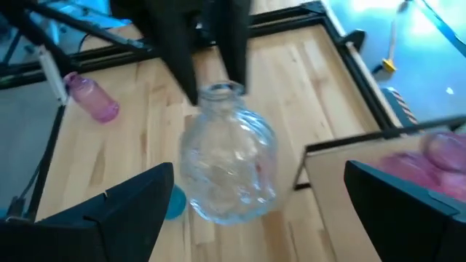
What is the length of the pink vase located at (89,95) at its widest or tallest, whichever is longer?
[a] 5.2 centimeters
[b] 21.1 centimeters
[c] 13.3 centimeters
[d] 8.3 centimeters
[c] 13.3 centimeters
Before I do anything, I need to know how wide the pink vase located at (89,95) is.
[a] 6.1 centimeters
[b] 2.9 centimeters
[c] 1.3 centimeters
[a] 6.1 centimeters
What's the distance to the pink vase located at (89,95) from the camera position?
[a] 18.5 centimeters
[b] 30.8 centimeters
[c] 11.1 centimeters
[d] 51.3 centimeters
[d] 51.3 centimeters
